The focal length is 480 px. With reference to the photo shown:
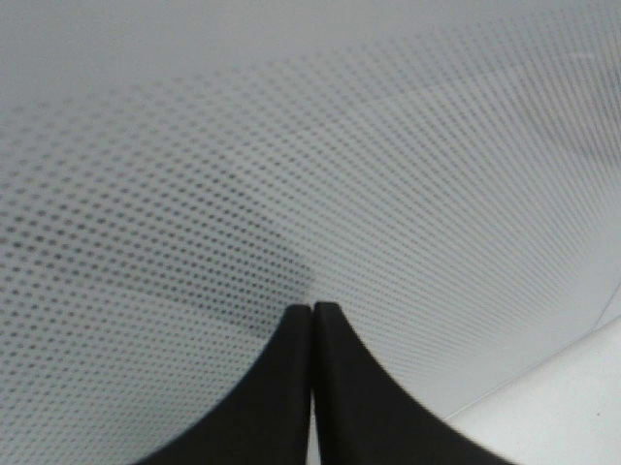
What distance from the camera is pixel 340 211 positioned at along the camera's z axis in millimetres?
137

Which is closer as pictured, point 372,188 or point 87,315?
point 87,315

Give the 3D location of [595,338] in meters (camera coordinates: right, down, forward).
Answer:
(0.169, 0.075, 0.286)

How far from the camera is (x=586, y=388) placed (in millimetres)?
271

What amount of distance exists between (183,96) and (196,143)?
0.011 metres

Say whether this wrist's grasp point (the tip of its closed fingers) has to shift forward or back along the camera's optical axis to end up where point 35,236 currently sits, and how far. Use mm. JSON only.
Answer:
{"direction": "back", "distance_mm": 21}

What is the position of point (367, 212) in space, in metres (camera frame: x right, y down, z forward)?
(0.017, 0.000, 0.142)

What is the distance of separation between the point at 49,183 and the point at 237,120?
0.133ft

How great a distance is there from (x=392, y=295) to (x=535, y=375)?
6.14 inches

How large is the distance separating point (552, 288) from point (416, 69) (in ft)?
0.491

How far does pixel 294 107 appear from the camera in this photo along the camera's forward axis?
114 mm

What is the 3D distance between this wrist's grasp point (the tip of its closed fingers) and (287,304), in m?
0.024

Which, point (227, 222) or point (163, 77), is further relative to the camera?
point (227, 222)

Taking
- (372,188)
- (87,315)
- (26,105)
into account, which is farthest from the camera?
(372,188)

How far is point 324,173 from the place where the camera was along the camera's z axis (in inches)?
5.02

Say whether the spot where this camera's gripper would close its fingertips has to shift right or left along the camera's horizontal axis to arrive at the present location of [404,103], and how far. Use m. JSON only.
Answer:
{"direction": "right", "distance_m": 0.026}

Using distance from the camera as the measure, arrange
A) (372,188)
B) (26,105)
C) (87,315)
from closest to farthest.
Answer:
1. (26,105)
2. (87,315)
3. (372,188)

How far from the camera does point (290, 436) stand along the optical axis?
65 millimetres

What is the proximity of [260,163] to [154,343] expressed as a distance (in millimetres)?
55

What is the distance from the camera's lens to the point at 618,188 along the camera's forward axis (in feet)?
0.679

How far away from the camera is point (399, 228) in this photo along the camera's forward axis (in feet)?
0.500

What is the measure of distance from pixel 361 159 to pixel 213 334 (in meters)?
0.064

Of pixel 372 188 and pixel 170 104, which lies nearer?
pixel 170 104

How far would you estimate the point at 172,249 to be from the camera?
116 mm

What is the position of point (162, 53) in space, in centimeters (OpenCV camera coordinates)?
(-2.9, -3.1, 9.5)

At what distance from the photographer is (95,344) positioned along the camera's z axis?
118 millimetres

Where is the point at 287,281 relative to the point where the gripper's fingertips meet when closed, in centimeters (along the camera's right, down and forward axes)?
(-0.6, -1.1, 1.9)
